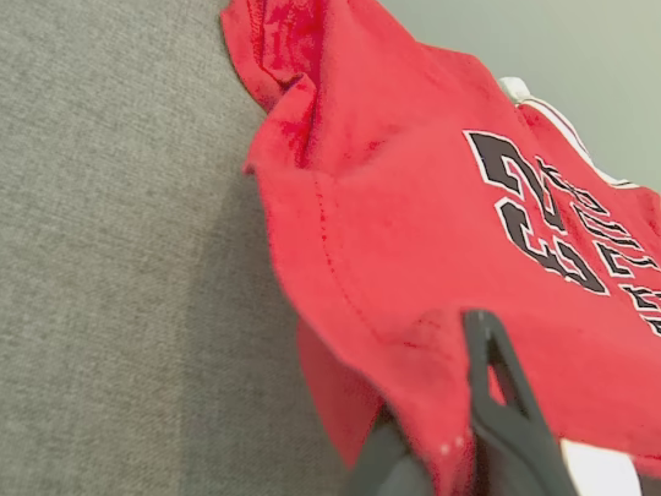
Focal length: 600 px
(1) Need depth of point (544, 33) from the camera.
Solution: 69.7cm.
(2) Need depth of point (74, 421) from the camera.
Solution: 13.5cm.
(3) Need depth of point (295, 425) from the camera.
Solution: 16.0cm.
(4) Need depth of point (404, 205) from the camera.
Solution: 19.4cm.
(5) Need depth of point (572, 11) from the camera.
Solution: 67.6cm.
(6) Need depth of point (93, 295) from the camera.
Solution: 15.4cm.
